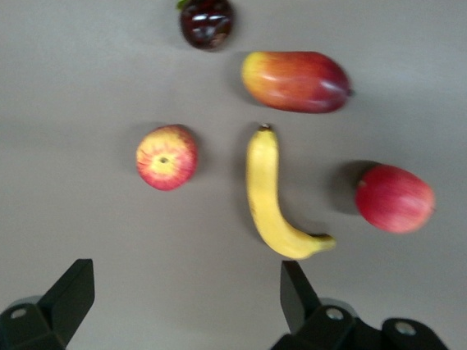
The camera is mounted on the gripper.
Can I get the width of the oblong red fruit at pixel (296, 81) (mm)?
64mm
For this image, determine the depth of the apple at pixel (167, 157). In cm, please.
35.5cm
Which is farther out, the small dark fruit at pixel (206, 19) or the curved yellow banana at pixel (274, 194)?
The curved yellow banana
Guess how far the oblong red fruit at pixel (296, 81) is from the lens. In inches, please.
13.1in
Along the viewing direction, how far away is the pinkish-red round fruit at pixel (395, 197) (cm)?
34.7cm
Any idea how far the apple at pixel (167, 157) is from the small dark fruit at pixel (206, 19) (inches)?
6.0in
